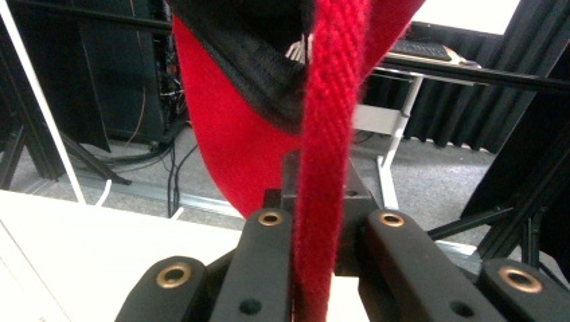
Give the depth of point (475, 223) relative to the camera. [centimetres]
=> about 122.4 cm
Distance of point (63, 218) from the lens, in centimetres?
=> about 48.7 cm
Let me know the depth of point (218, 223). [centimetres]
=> about 132.7 cm
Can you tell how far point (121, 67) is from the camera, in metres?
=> about 1.374 m
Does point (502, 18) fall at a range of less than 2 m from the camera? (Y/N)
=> Y
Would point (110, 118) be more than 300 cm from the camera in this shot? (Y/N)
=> N
